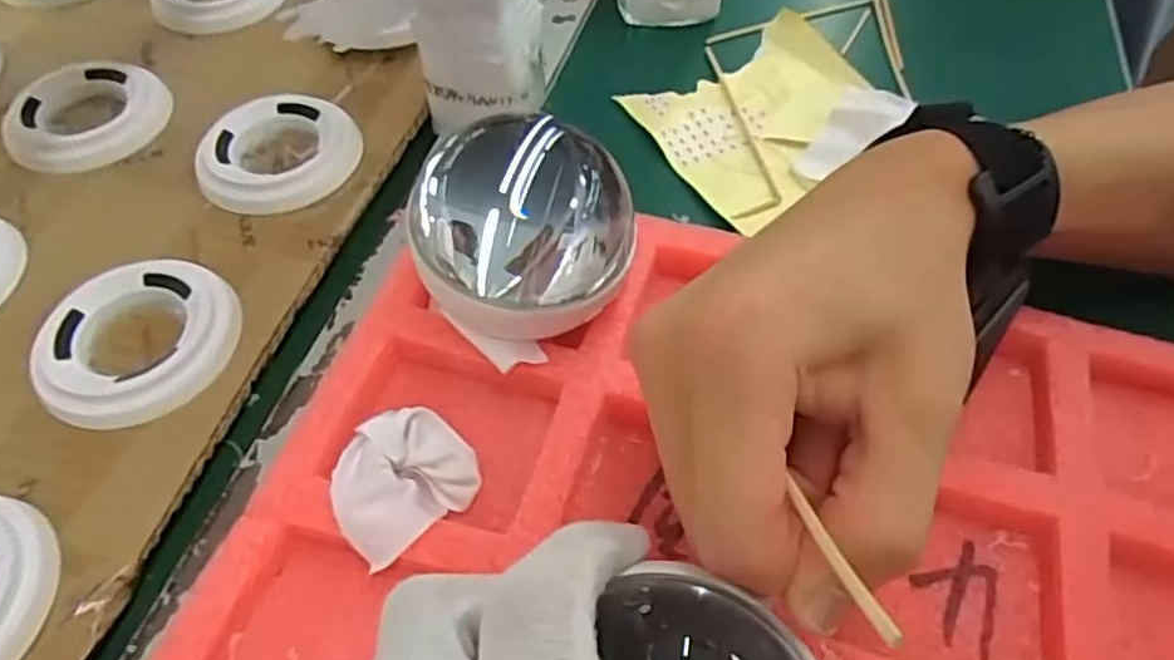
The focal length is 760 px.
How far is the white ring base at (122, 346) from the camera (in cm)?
28.7
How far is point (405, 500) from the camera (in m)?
0.231
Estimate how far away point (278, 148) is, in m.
0.338
